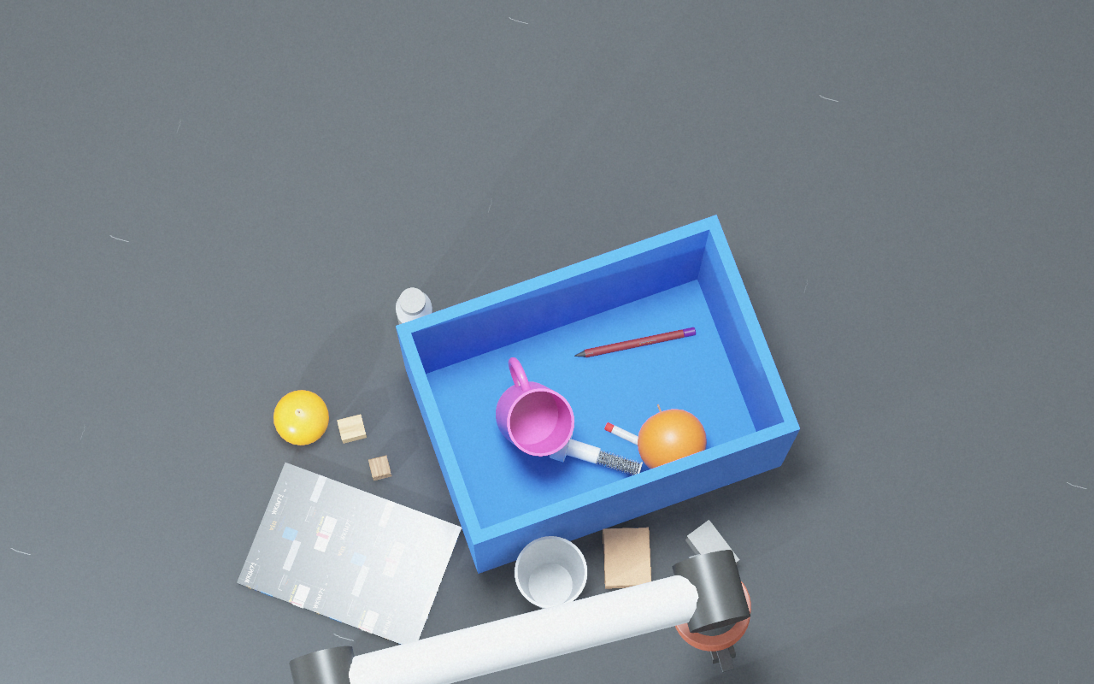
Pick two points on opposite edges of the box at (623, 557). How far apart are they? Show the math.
True span ≈ 5.4 cm
Endpoints: (603, 558), (649, 556)
Span in the image = √((649 − 603)² + (558 − 556)²) = 46 px
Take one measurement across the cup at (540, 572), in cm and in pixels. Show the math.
True span ≈ 8.4 cm
Endpoints: (515, 579), (585, 562)
Span in the image = √((585 − 515)² + (579 − 562)²) = 72 px
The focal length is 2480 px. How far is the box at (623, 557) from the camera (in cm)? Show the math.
Distance = focal length × true span ÷ span in the image = 2480 × 5.4 ÷ 46 = 291.1 cm
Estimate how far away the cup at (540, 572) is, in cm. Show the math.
Distance = focal length × true span ÷ span in the image = 2480 × 8.4 ÷ 72 = 289.3 cm
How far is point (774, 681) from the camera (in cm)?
287.3
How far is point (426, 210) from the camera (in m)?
3.003
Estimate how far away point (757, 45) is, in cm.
305.5
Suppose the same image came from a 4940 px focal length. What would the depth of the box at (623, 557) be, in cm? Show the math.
Distance = focal length × true span ÷ span in the image = 4940 × 5.4 ÷ 46 = 579.9 cm
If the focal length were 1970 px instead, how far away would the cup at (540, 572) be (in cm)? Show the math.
Distance = focal length × true span ÷ span in the image = 1970 × 8.4 ÷ 72 = 229.8 cm
